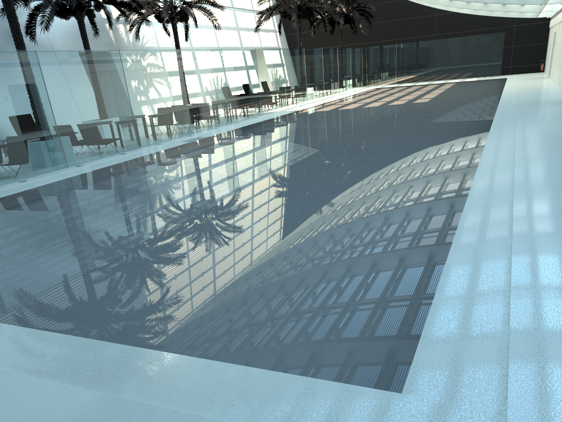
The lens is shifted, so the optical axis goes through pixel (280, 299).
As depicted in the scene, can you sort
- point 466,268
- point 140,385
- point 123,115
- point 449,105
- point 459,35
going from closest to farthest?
1. point 140,385
2. point 466,268
3. point 123,115
4. point 449,105
5. point 459,35

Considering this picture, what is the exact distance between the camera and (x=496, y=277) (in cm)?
408

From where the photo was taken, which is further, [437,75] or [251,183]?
[437,75]

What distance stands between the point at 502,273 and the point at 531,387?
168 centimetres

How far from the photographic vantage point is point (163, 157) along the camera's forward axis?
41.2 ft

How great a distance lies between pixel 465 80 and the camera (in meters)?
32.5

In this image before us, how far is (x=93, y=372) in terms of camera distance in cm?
330

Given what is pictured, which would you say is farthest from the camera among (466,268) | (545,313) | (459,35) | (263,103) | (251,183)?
(459,35)

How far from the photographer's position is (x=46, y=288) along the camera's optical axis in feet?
16.0

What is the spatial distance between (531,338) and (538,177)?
15.7 feet

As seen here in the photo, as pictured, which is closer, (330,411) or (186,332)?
(330,411)

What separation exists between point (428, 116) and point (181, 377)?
14.8m

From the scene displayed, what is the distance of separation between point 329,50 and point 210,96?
545 inches

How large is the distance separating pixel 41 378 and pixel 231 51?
1833cm

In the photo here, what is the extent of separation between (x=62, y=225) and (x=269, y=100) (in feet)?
55.8

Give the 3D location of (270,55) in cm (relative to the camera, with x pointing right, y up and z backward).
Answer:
(-46, 1097, -2150)

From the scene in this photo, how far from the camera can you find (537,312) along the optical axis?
343 centimetres

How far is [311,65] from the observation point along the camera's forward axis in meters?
25.9

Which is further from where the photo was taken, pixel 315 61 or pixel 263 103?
pixel 315 61

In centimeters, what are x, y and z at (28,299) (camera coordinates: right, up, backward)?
(-244, 0, -463)

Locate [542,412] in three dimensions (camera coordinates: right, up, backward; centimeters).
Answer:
(137, -59, -250)

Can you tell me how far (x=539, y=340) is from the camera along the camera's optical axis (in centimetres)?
311

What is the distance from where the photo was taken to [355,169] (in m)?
8.86
